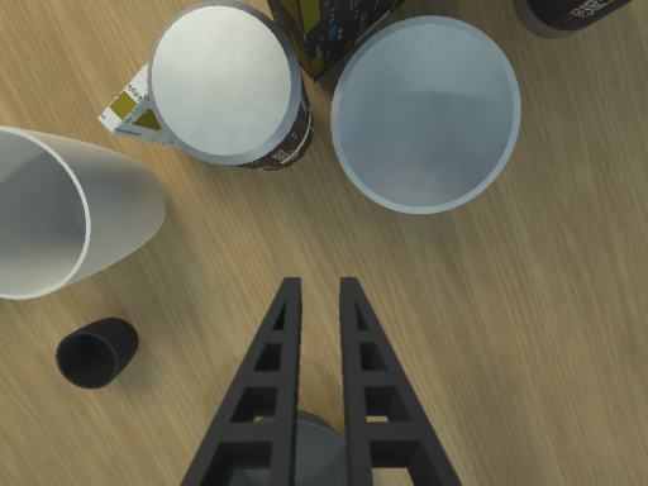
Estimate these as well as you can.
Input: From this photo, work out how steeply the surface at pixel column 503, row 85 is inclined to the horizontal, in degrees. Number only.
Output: 75
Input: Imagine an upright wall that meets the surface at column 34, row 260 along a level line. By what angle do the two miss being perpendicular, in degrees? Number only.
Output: 87
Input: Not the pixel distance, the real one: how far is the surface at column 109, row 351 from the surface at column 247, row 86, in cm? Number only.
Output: 26.8
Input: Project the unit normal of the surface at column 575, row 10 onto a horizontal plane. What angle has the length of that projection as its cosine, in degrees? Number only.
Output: 0
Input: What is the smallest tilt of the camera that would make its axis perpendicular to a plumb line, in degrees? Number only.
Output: 79
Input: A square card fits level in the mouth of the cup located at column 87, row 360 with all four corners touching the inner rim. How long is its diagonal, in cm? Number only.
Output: 4.3
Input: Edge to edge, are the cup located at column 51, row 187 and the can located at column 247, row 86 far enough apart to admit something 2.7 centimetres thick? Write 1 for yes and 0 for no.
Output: 1
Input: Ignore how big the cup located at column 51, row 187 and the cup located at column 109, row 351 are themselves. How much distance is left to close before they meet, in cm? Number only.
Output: 5.3
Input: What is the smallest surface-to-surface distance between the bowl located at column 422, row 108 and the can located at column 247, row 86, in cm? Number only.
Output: 1.2
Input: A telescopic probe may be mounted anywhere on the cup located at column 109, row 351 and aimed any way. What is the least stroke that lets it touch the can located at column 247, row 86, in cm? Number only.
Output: 16.7
